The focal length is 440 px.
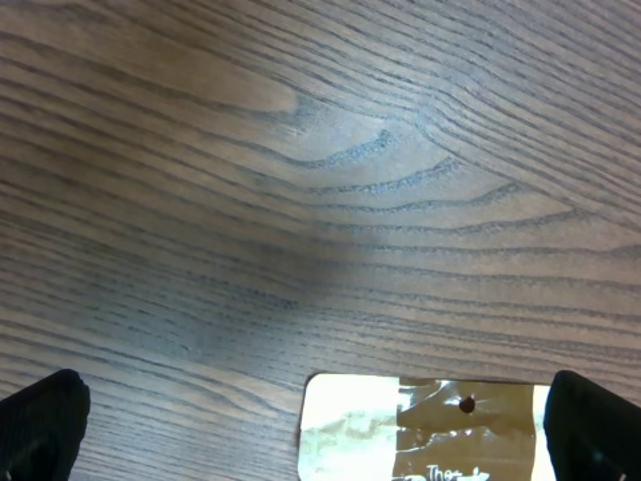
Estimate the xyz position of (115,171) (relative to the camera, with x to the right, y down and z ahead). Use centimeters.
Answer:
(-8.0, -2.7, 16.7)

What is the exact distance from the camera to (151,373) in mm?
190

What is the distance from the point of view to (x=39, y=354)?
181 millimetres

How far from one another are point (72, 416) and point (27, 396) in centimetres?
1.4

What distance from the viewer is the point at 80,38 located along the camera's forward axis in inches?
6.05

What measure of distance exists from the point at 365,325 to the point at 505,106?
111 mm

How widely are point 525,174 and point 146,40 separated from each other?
16.3cm

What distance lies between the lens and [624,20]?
17.8 centimetres

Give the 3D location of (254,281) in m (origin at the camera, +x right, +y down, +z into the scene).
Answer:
(-0.028, 0.017, 0.186)

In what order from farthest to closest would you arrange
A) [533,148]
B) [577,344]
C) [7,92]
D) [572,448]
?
[577,344]
[533,148]
[7,92]
[572,448]

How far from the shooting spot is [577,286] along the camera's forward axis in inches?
8.18

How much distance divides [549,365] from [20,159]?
253 millimetres

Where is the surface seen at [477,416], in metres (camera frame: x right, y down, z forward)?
(0.076, 0.086, 0.212)

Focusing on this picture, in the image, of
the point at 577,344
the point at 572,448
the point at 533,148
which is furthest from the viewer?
the point at 577,344

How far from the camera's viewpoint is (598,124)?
188mm

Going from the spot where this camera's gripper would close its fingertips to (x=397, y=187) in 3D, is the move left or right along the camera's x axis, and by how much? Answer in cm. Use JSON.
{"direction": "right", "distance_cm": 3.5}

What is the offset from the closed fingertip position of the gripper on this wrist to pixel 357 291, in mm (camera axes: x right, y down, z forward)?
(19, -11, 98)

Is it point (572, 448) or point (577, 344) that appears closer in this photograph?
point (572, 448)

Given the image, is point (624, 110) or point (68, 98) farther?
point (624, 110)

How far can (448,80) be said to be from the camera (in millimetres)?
175

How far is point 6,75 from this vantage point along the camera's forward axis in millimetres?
153

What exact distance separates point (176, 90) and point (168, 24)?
0.023 meters

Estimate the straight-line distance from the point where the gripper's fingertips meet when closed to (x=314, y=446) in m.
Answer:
0.133

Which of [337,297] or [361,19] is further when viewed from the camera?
[337,297]

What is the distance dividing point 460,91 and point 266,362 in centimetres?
14.3

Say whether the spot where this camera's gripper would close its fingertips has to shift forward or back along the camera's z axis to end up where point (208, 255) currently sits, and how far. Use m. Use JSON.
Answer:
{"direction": "forward", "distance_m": 0.085}

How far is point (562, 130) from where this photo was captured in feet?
0.613
